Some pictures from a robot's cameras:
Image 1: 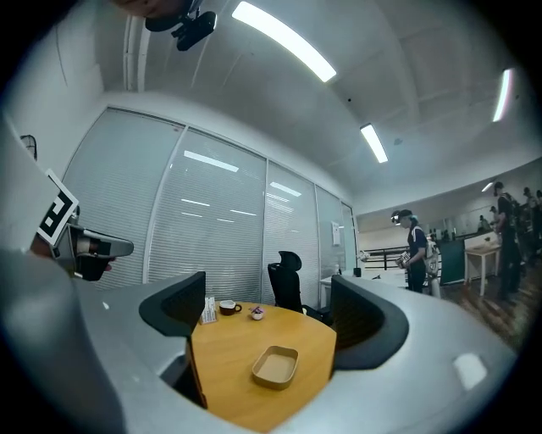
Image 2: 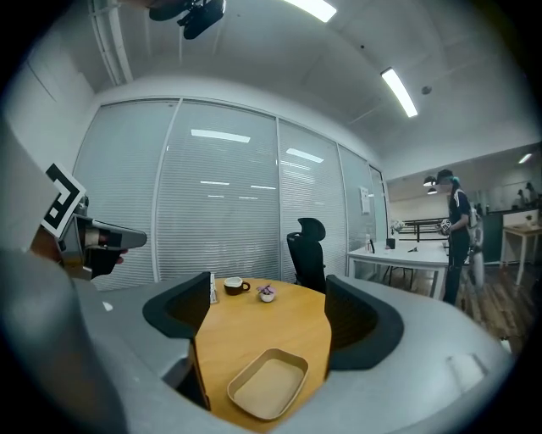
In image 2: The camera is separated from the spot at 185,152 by 0.87m.
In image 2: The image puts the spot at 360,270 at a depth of 1.60m.
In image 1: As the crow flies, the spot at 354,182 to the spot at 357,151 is 0.96m.
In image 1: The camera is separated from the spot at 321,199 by 2.17m.
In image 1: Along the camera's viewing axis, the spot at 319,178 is 2.30m out.
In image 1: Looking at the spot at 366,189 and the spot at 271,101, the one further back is the spot at 366,189.
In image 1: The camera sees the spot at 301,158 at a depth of 2.11m.
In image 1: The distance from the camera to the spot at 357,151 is 2.46m.
